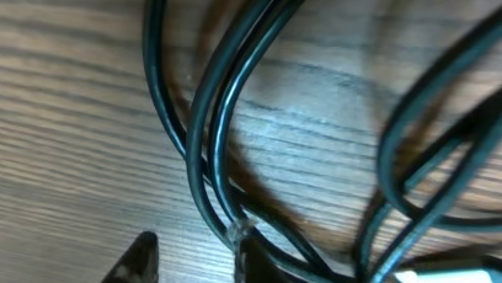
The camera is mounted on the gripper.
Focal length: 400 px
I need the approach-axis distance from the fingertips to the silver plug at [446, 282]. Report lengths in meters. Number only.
0.023

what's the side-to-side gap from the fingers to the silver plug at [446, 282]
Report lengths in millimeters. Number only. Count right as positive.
+83

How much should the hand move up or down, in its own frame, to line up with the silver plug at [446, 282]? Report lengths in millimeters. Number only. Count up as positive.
-37

